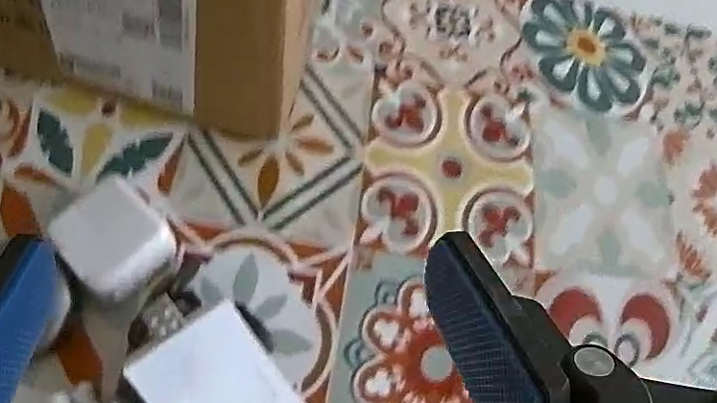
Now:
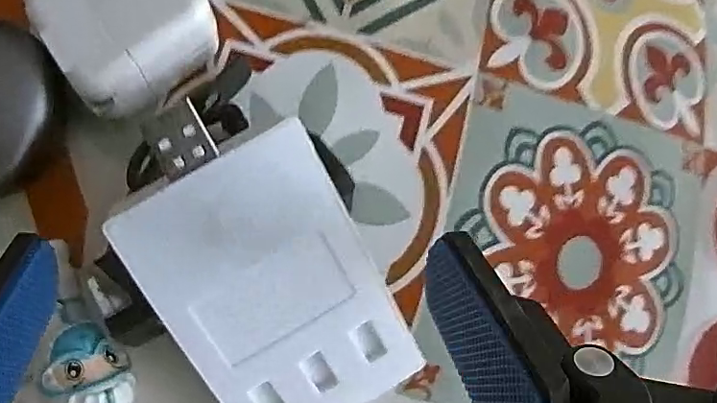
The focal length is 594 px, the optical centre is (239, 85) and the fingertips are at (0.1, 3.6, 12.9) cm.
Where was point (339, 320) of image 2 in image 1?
out of view
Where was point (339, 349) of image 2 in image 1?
out of view
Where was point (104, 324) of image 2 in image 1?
out of view
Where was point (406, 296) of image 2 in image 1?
[314, 399]
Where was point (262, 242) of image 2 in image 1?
[218, 366]
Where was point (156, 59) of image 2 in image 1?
[139, 265]
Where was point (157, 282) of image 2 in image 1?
[155, 397]
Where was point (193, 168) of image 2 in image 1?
[171, 334]
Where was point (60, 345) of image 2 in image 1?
out of view
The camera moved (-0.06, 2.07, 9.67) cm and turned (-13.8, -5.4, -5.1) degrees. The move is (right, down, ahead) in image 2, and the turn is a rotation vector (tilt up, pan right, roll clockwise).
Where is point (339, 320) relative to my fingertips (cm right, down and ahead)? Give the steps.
In image 1: out of view, so can't triangulate
Depth ≈ 13.1 cm
Right of the camera ≈ 2.4 cm
Down from the camera ≈ 5.5 cm
Offset = (right, down, depth) − fingertips = (2.4, 5.5, 13.1) − (0.1, 3.6, 12.9) = (2.3, 1.9, 0.2) cm
Would closing now pinch that exact spot? no
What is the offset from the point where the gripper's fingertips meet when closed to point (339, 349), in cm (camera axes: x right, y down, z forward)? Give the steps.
In image 1: out of view, so can't triangulate
Depth ≈ 13.1 cm
Right of the camera ≈ 2.4 cm
Down from the camera ≈ 6.3 cm
Offset = (right, down, depth) − fingertips = (2.4, 6.3, 13.1) − (0.1, 3.6, 12.9) = (2.3, 2.7, 0.2) cm
Would closing now pinch that exact spot? no
